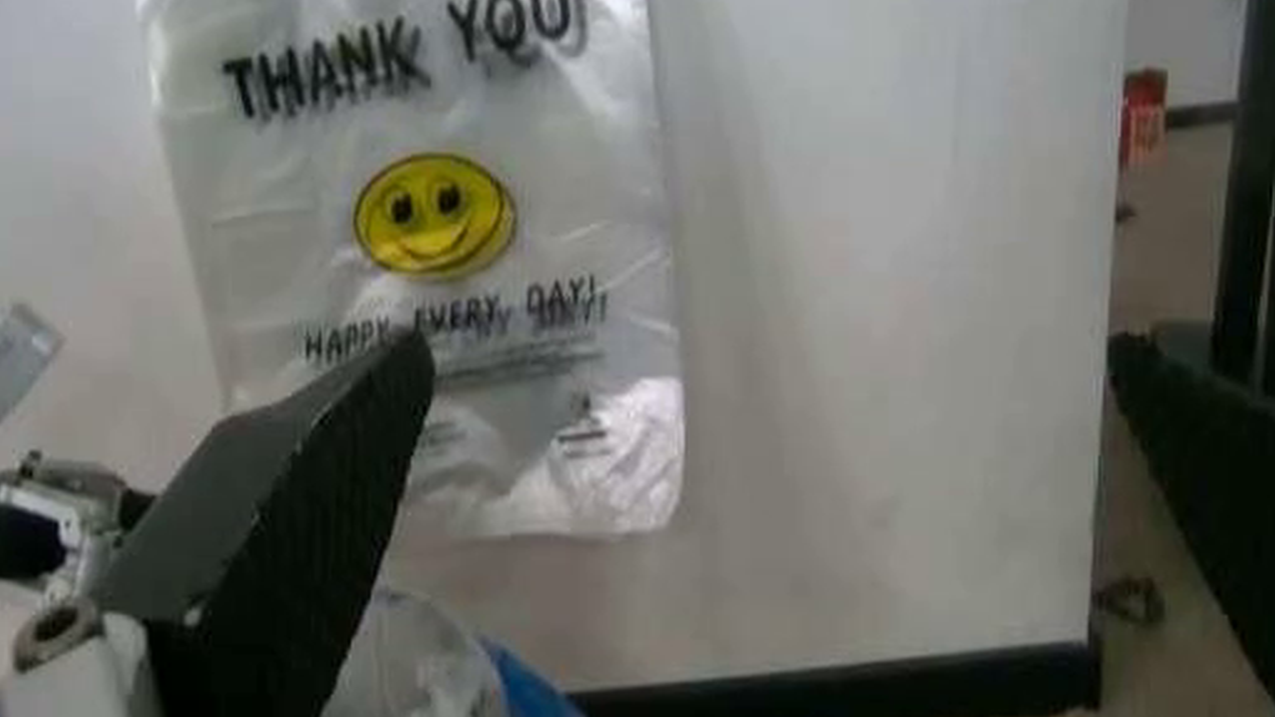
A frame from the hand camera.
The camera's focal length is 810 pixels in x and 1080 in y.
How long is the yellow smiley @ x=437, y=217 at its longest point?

11.3 cm.

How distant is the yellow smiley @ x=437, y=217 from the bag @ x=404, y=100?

6.1 cm.

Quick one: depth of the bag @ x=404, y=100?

53.3 cm.

